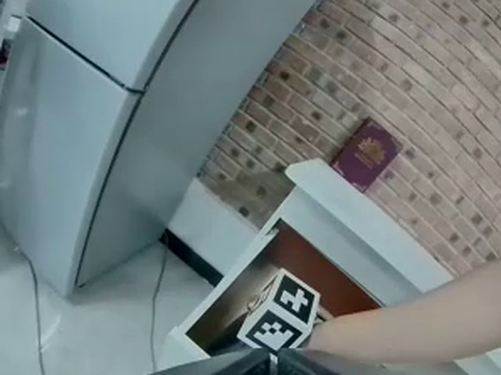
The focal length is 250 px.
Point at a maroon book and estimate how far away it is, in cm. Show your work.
Pixel: (372, 147)
Endpoints: (349, 141), (383, 169)
Size in pixels = sqrt((383 - 349)^2 + (169 - 141)^2) = 44 px
Actual size ≈ 15.2 cm
Distance from the camera = focal length * actual size / size in pixels = 250 * 15.2 / 44 = 86.4 cm
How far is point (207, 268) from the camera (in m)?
1.116
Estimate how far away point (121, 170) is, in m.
0.551
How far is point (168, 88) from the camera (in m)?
0.490
